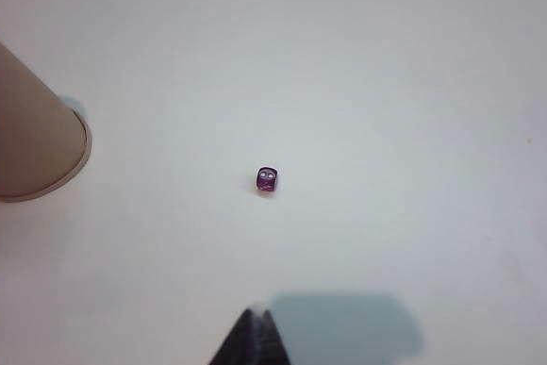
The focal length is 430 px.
**Would the gripper still be short of the tiny dark purple die after advancing 30 cm in the direction it points?**
No.

